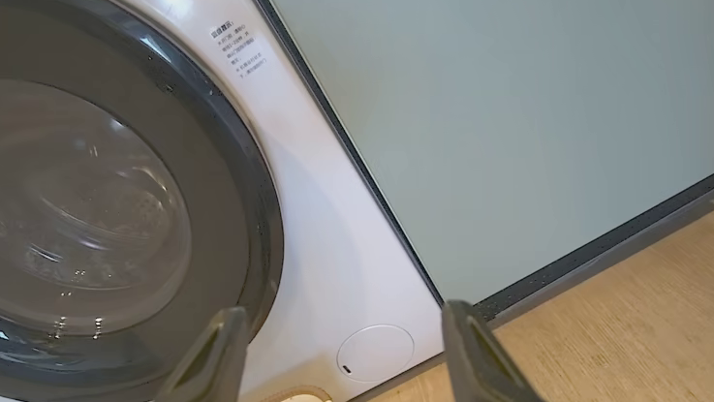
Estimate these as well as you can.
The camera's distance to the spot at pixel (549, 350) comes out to 0.64 meters.
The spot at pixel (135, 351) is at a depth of 0.55 meters.
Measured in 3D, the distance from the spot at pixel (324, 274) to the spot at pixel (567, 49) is 0.36 meters.
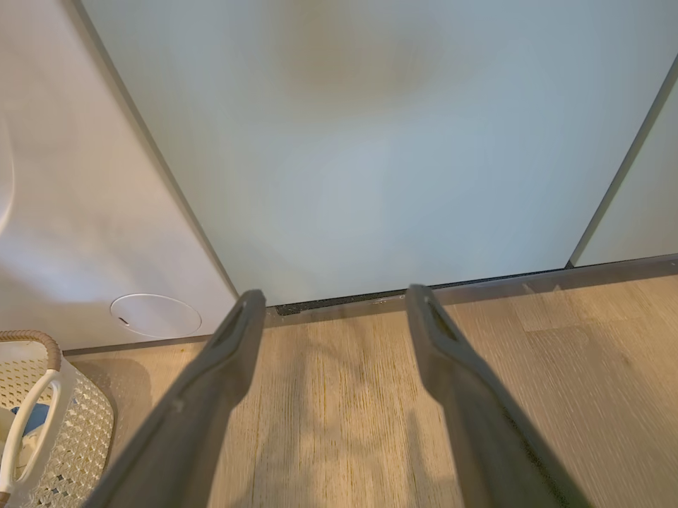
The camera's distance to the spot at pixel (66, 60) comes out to 0.22 meters.
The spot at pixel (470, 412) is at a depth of 0.07 meters.
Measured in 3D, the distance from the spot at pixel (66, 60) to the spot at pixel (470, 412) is 0.30 meters.
